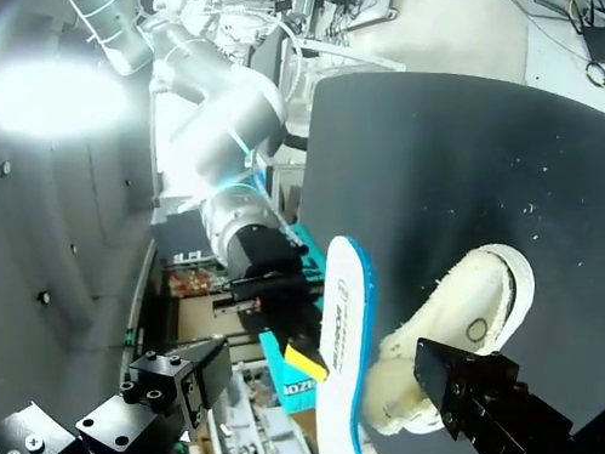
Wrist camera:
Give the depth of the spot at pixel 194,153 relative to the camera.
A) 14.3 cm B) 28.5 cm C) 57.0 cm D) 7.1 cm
B
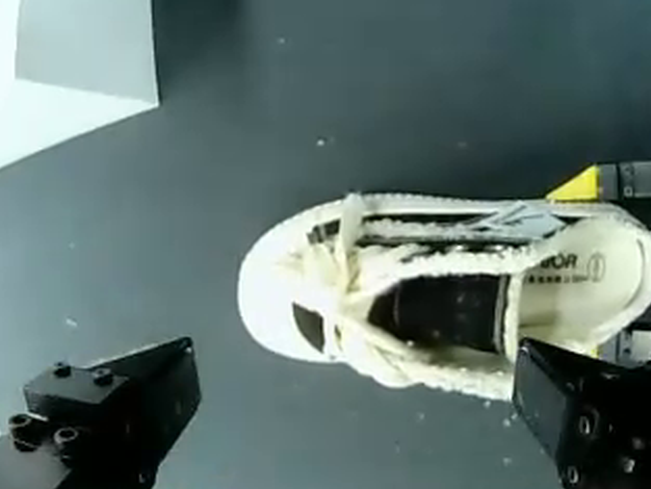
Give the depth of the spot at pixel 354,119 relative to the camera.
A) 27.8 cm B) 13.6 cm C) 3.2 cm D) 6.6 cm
A
